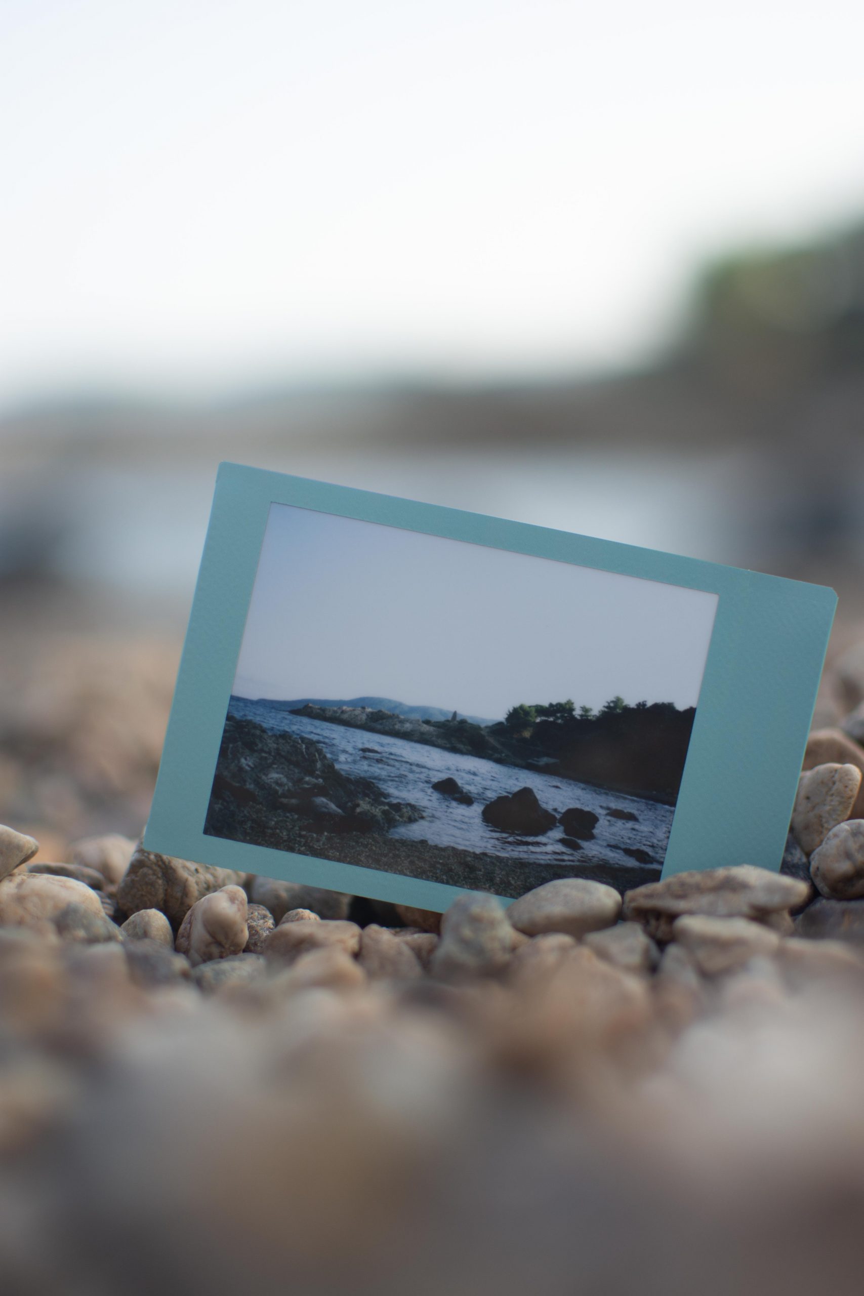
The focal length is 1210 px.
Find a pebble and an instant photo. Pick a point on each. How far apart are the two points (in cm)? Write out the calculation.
Pebble: at (712, 897), depth ~ 14.6 cm
Instant photo: at (476, 702), depth ~ 16.5 cm
Offset in the image plane ~ 3.6 cm
Depth offset = 16.5 - 14.6 = 1.9 cm
Distance = sqrt(offset in the image plane**2 + depth offset**2) = sqrt(3.6**2 + 1.9**2) = 4.1 cm
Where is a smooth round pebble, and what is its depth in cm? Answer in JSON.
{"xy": [565, 907], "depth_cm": 14.7}
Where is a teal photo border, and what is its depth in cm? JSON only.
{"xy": [719, 739], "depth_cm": 16.8}
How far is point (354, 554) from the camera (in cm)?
16.6
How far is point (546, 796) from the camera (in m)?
0.165
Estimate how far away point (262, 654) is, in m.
0.166
